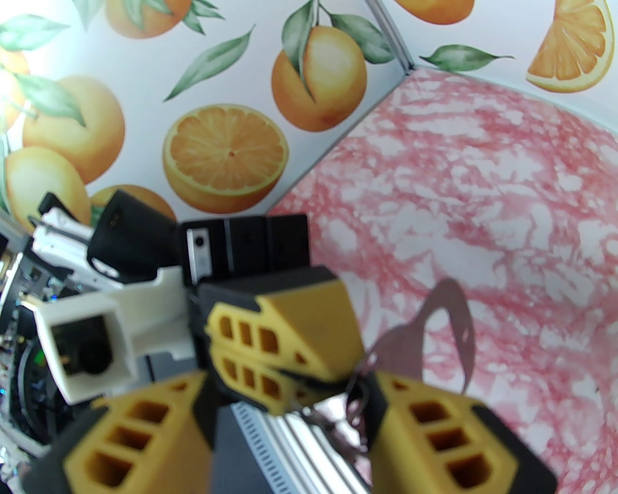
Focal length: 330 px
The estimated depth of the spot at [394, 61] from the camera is 775 mm.
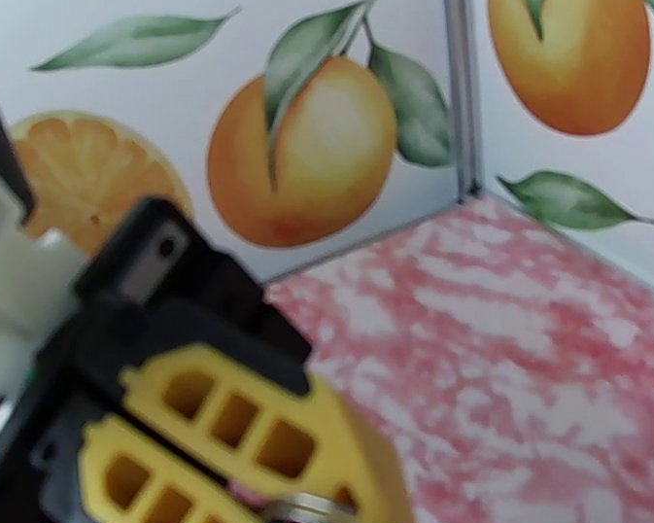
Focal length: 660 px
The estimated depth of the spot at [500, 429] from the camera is 560 mm.
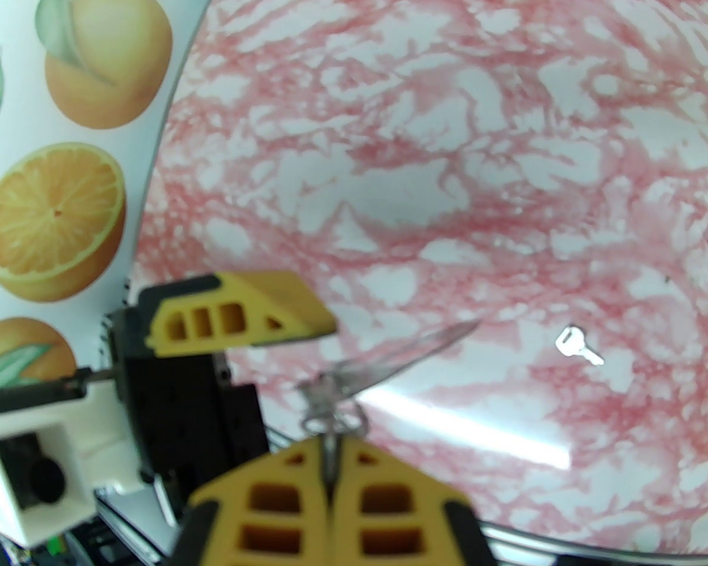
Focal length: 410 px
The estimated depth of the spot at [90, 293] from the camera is 617 mm.
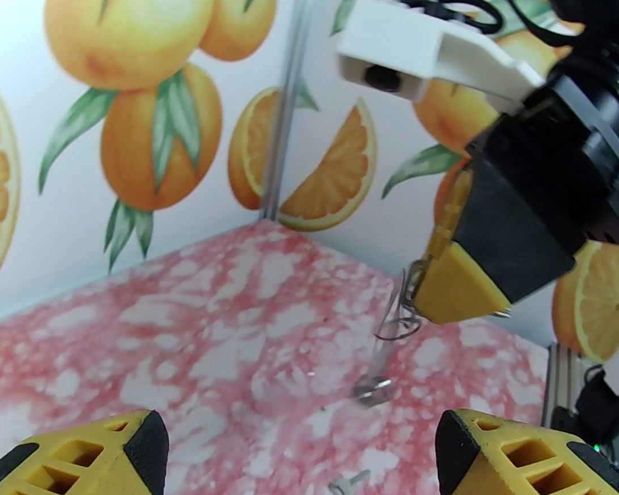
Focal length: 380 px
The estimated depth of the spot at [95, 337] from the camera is 456 mm.
